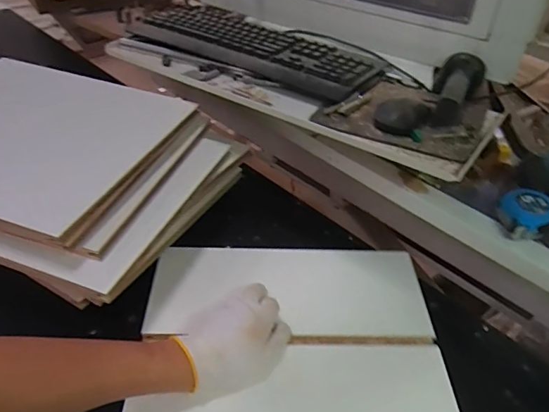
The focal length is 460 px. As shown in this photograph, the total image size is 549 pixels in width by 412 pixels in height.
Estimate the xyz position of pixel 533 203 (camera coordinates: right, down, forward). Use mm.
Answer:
(341, -4, 598)

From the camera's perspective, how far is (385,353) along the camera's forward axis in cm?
59.8

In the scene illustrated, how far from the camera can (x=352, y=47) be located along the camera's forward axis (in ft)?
2.49

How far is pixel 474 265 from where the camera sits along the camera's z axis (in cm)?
103.0

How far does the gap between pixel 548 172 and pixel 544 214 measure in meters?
0.06

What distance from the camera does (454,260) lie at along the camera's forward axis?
1055 millimetres

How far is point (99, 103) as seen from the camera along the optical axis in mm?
908

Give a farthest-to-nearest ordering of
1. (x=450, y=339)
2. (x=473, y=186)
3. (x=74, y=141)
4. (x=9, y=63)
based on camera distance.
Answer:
1. (x=74, y=141)
2. (x=9, y=63)
3. (x=473, y=186)
4. (x=450, y=339)

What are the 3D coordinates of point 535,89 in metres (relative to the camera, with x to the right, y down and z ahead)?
(0.563, -0.252, 0.985)

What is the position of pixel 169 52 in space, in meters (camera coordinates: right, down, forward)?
(-0.185, -0.271, 0.820)

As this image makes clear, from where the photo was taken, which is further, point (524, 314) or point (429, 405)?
point (524, 314)

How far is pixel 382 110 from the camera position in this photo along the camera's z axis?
0.61 meters

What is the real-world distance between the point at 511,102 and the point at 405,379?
1.920 ft

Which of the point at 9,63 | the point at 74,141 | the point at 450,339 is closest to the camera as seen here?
the point at 450,339

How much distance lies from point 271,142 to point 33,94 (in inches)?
22.97

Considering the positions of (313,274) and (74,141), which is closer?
(313,274)

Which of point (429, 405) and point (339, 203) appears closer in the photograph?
point (429, 405)

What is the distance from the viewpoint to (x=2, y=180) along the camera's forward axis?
48.42 inches

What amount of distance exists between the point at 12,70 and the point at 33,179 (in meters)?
0.36

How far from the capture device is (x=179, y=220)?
672 mm

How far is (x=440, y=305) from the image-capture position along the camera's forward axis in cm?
67.6

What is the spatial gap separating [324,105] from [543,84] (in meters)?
0.61

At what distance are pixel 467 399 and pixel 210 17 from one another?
80.5 cm
